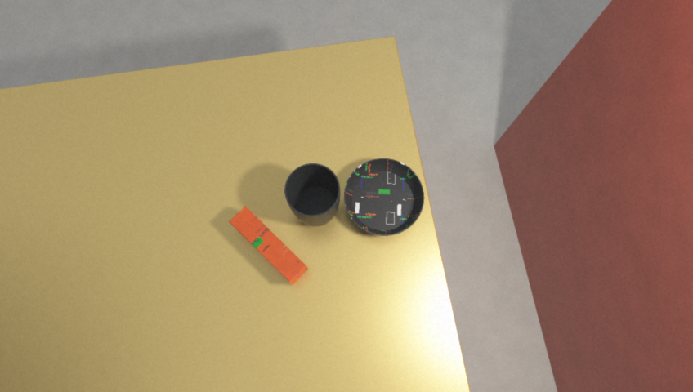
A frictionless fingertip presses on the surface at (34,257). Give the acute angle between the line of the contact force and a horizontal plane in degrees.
90

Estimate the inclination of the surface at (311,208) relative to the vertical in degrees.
90

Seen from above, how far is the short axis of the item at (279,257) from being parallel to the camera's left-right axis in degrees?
47

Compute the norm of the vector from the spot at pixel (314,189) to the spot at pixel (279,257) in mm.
111

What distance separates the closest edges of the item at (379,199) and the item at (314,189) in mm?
6

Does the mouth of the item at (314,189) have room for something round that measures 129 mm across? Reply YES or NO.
NO

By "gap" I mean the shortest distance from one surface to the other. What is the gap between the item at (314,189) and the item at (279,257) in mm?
36

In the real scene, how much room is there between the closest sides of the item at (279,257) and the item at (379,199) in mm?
84

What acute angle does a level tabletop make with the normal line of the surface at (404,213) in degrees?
89

